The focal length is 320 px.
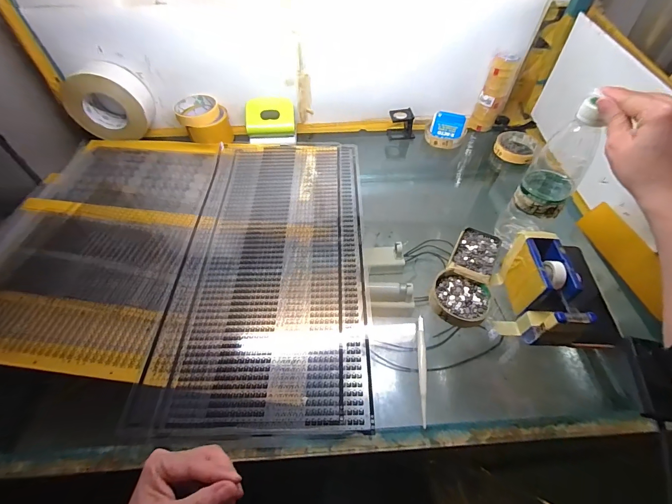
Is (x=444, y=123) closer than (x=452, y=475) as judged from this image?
Yes

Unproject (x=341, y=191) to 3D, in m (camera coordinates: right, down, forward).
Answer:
(0.010, -0.108, 0.585)

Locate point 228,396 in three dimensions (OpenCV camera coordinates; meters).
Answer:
(-0.126, 0.171, 0.383)

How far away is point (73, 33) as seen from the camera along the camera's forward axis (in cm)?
59.5

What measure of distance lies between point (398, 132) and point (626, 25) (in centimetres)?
53.1

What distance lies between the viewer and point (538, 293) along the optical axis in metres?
0.406

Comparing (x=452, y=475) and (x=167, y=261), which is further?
(x=452, y=475)

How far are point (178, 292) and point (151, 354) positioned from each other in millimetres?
92

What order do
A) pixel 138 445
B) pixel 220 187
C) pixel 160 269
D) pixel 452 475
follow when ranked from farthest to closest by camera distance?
pixel 452 475, pixel 220 187, pixel 160 269, pixel 138 445

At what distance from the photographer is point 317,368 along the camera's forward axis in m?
0.396

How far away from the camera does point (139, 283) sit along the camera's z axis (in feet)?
1.582

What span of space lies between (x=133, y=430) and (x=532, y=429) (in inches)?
17.91

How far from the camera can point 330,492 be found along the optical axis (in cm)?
58.8

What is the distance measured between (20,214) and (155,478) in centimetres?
57.4

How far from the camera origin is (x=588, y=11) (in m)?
0.591

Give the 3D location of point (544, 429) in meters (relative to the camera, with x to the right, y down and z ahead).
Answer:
(0.239, 0.203, 0.371)

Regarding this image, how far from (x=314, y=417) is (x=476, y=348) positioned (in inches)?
17.12

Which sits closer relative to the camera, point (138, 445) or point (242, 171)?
point (138, 445)

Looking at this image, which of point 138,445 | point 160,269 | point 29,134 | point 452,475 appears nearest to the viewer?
point 138,445

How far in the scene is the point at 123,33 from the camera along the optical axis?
616mm

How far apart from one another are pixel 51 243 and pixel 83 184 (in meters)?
0.141

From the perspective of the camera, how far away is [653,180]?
0.293m

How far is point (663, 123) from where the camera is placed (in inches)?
11.24
